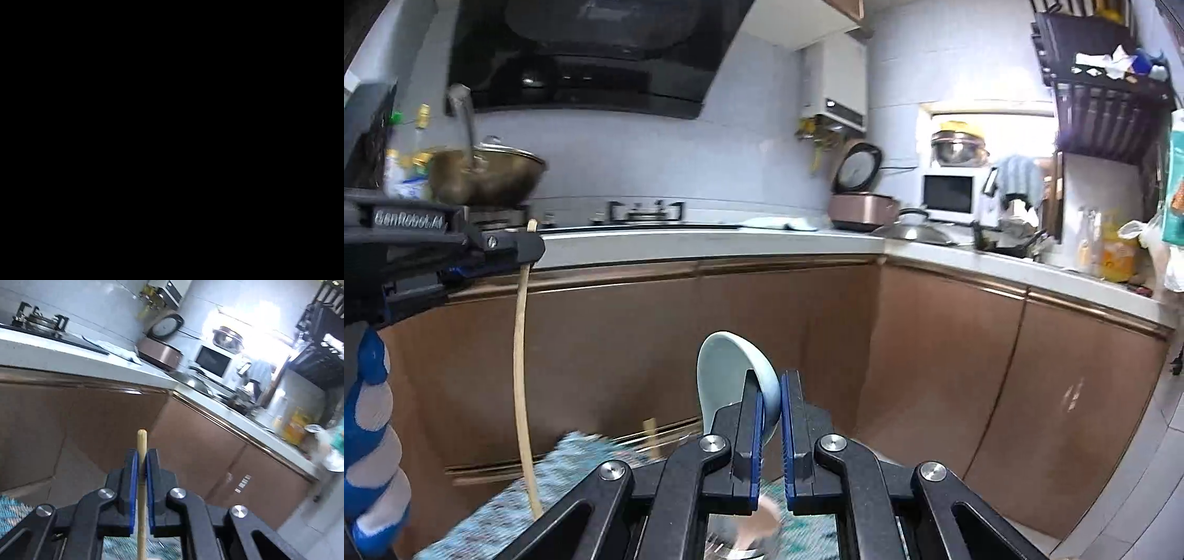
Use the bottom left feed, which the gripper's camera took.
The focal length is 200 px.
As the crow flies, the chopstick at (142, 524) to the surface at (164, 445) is 93 centimetres.
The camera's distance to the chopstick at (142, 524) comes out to 12 centimetres.
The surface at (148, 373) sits 69 centimetres from the camera.
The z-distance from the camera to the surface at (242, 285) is 132 centimetres.
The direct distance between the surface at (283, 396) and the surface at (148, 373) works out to 112 centimetres.
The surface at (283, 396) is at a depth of 132 centimetres.
